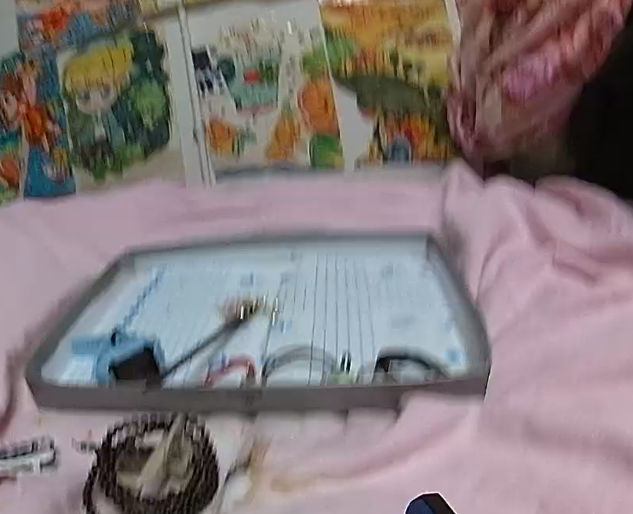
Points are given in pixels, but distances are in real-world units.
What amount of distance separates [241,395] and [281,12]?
832 mm

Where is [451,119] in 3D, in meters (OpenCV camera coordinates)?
(0.246, -0.248, 0.816)

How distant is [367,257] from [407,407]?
278mm

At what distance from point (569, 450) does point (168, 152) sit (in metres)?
0.918

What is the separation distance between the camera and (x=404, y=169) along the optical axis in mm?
952

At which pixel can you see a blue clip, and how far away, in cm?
[121,349], 33.1 cm

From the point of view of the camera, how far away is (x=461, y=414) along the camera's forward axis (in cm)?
26.1

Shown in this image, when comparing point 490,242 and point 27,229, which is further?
point 27,229

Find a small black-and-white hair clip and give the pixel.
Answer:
(16, 456)

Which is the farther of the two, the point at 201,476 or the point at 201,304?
the point at 201,304

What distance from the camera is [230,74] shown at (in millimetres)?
925

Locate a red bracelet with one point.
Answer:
(231,369)

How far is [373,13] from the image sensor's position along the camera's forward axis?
2.911 feet

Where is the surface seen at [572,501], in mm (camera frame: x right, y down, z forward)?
(131, 104, 188)

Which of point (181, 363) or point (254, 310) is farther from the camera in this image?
point (254, 310)

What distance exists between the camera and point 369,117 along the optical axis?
0.933 m

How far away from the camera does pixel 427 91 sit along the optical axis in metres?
0.916

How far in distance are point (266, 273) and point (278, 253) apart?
0.111ft

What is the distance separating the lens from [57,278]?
0.497 m

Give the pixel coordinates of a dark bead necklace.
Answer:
[152,479]

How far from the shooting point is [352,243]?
531 millimetres
